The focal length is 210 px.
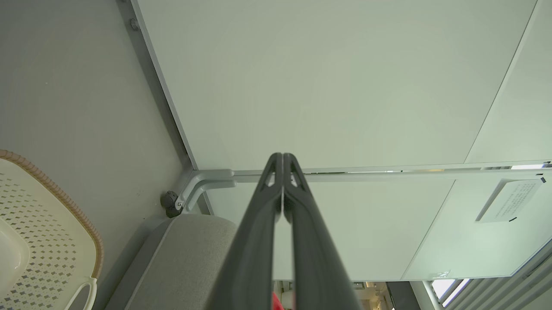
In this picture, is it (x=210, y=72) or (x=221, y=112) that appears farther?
(x=221, y=112)

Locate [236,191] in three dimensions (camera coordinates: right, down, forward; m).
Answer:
(-0.191, 0.208, 1.009)

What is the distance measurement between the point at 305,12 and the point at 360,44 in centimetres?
18.7

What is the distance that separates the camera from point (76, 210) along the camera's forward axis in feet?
1.11

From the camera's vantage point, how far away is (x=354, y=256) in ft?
4.24

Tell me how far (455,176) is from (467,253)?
735 mm

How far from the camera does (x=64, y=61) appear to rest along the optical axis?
0.46 metres

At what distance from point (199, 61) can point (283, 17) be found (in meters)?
0.29

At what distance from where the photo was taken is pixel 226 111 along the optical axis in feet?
2.53

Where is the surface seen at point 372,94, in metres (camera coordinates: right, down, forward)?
(0.321, -0.181, 0.709)

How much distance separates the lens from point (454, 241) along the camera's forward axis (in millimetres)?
1172

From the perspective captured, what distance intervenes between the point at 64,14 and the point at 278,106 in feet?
1.98

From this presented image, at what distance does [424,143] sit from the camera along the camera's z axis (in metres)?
0.81

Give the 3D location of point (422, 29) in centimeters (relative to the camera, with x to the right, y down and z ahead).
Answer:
(41.3, -33.9, 58.6)

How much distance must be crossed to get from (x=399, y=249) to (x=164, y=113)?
4.763ft

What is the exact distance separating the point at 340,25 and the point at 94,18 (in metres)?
0.67

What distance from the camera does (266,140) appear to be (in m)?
0.84

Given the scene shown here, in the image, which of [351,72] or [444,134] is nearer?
[351,72]

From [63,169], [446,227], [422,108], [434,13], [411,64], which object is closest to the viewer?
[63,169]

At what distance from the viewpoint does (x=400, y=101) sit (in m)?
0.72

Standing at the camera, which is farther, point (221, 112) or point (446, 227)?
point (446, 227)

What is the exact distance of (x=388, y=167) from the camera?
89.0 cm

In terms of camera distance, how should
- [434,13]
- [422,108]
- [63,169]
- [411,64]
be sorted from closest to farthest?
[63,169] → [434,13] → [411,64] → [422,108]
